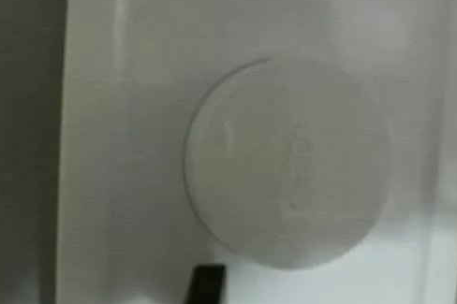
* **the button at pixel <290, 164> width (real):** 0.053 m
* **camera depth of the button at pixel <290, 164>:** 0.175 m
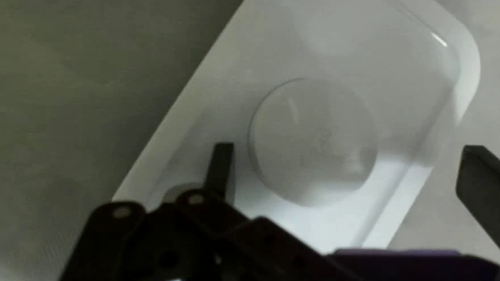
* **the round button at pixel <315, 141> width (real):** 0.056 m
* **camera depth of the round button at pixel <315, 141>:** 0.183 m
